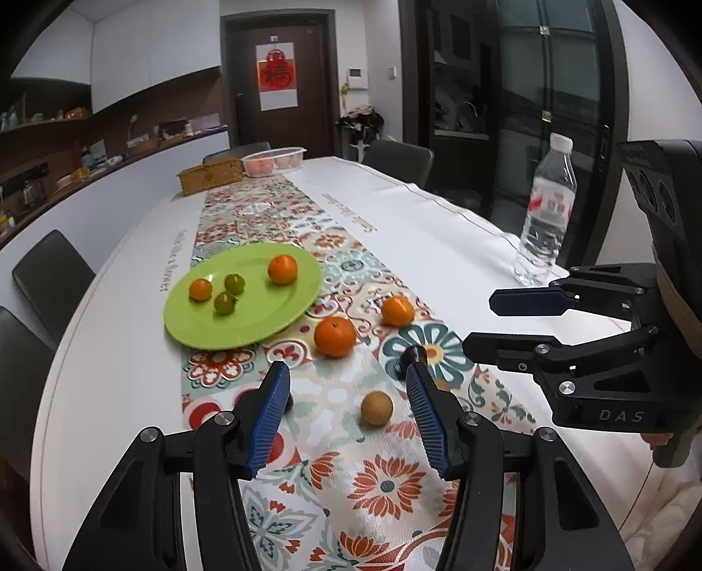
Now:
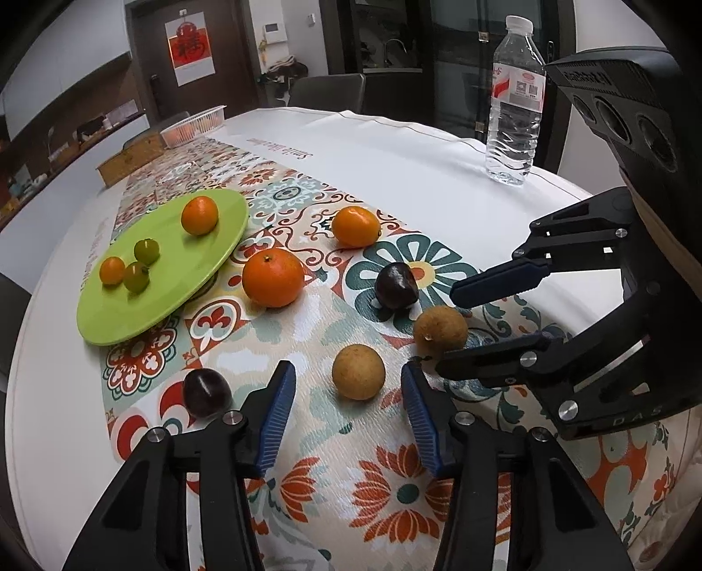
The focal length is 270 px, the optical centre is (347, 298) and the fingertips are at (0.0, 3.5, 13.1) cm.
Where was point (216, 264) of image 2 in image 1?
[294, 316]
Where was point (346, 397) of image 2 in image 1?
[365, 421]
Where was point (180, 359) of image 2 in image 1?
[256, 373]
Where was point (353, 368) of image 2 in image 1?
[374, 404]
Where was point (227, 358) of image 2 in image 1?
[293, 381]
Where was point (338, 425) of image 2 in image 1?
[357, 436]
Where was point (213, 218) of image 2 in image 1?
[294, 275]
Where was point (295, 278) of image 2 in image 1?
[350, 341]
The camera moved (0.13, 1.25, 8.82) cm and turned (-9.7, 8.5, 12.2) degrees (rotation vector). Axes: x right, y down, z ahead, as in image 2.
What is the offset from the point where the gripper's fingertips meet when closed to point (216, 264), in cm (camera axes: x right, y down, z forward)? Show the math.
Same point in image 1: (294, 316)
Lens distortion: too large to triangulate
Estimated depth ≈ 17.9 cm
Right of the camera ≈ -9.6 cm
Down from the camera ≈ -2.5 cm
Offset = (right, down, depth) - fingertips = (-9.6, -2.5, 17.9) - (0.0, 3.5, 13.1) = (-9.6, -6.0, 4.8) cm
Would closing now pinch that exact spot? no
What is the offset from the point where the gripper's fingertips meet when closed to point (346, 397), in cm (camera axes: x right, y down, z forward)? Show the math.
Same point in image 1: (365, 421)
Lens distortion: too large to triangulate
Estimated depth ≈ 12.1 cm
Right of the camera ≈ -0.1 cm
Down from the camera ≈ 4.6 cm
Offset = (right, down, depth) - fingertips = (-0.1, 4.6, 12.1) - (0.0, 3.5, 13.1) = (-0.1, 1.1, -1.0) cm
Would closing now pinch that exact spot? yes
